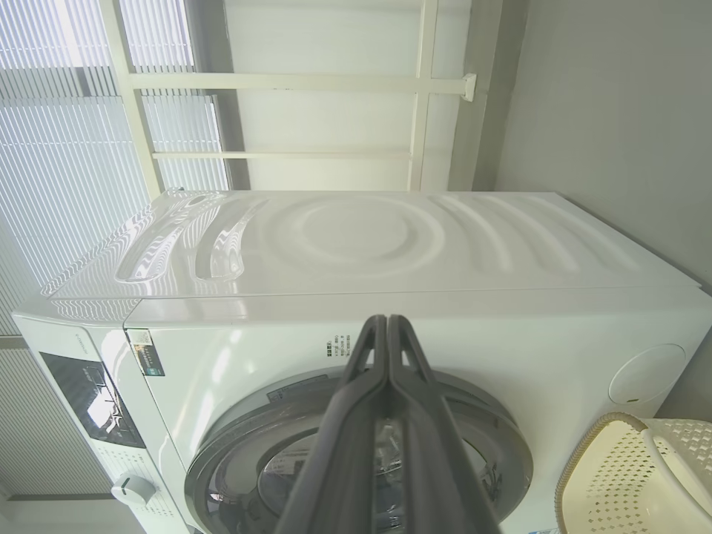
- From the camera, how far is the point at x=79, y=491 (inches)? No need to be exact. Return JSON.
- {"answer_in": 89}
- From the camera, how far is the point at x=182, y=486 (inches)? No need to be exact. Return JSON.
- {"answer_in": 22}
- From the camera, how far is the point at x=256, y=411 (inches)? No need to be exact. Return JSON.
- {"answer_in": 16}
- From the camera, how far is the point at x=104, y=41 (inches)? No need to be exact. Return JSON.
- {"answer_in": 49}
